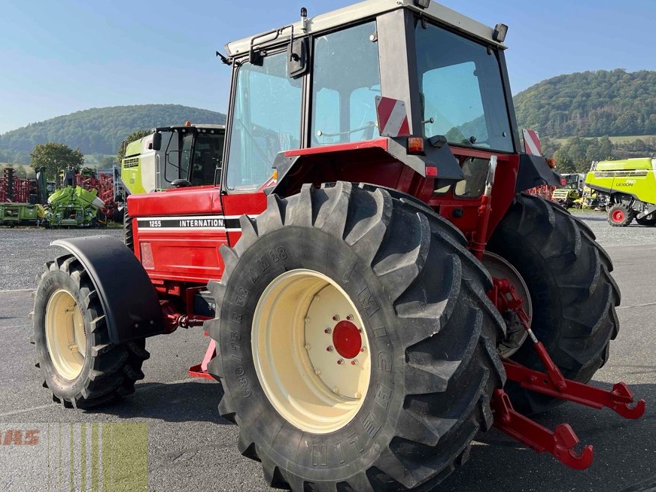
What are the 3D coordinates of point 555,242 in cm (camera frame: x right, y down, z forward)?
(142, -2, 356)

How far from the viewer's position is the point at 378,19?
10.1ft

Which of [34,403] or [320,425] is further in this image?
[34,403]

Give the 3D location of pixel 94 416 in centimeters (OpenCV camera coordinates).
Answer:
(-165, 121, 401)

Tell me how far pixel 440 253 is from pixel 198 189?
247 centimetres

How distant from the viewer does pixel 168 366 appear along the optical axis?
5300 millimetres

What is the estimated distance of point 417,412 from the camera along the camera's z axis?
2254 millimetres

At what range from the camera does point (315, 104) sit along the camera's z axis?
339 centimetres

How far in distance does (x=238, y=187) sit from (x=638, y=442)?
9.72 ft

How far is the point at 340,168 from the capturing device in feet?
10.5

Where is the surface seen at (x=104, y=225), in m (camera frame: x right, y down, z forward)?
(-10.43, -0.97, 26.43)

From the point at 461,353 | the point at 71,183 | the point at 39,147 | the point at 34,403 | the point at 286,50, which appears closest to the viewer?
the point at 461,353

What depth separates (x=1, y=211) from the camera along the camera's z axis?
84.4 ft

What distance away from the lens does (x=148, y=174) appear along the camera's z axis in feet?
44.2

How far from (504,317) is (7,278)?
11.2 meters

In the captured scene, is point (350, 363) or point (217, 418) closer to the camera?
point (350, 363)

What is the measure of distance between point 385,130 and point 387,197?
0.47 m

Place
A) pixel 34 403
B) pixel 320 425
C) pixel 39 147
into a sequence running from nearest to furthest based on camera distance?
pixel 320 425 < pixel 34 403 < pixel 39 147

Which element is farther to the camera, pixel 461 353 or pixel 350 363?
pixel 350 363

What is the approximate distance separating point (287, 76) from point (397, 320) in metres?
1.96

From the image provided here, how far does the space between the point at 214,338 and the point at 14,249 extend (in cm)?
1641

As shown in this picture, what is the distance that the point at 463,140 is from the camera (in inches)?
135

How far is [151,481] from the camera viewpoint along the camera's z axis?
9.82 feet
